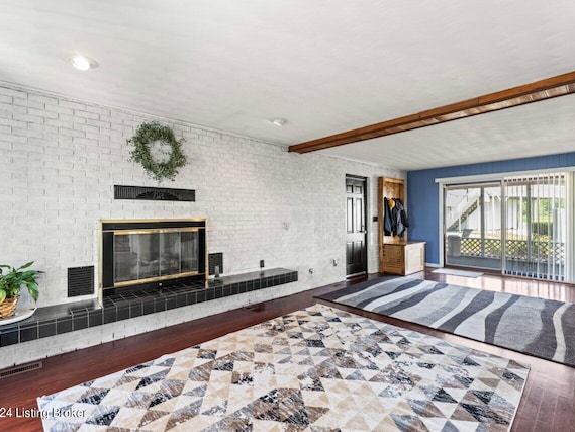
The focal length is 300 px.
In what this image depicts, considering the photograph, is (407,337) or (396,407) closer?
(396,407)

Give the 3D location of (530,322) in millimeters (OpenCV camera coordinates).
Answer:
(3001, 1310, 3637)

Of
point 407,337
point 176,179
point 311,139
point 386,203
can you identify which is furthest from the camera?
point 386,203

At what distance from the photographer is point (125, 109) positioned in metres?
3.46

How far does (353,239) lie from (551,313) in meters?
3.38

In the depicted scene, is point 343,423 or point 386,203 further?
point 386,203

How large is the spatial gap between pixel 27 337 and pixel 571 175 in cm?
833

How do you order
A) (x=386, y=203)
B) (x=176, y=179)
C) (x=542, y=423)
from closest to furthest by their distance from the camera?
(x=542, y=423), (x=176, y=179), (x=386, y=203)

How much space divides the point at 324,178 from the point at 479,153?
2.98 metres

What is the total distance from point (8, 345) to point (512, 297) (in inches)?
246

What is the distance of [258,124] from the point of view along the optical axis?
400 cm

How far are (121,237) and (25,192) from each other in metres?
0.92

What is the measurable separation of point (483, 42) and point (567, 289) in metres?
5.43

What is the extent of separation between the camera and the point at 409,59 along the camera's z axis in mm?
2285

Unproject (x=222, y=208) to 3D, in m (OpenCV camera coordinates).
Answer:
(-0.91, -0.10, 4.32)

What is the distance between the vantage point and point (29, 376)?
8.68ft

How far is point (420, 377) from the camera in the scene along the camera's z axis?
7.99 feet

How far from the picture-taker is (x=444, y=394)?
221cm

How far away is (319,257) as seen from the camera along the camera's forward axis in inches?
223

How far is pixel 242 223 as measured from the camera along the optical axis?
4.54 metres

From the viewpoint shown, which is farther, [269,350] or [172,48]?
[269,350]

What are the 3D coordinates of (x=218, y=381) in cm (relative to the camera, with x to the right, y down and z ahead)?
(-54, 132, 244)

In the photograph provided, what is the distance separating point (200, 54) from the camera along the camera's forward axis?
2.26 metres
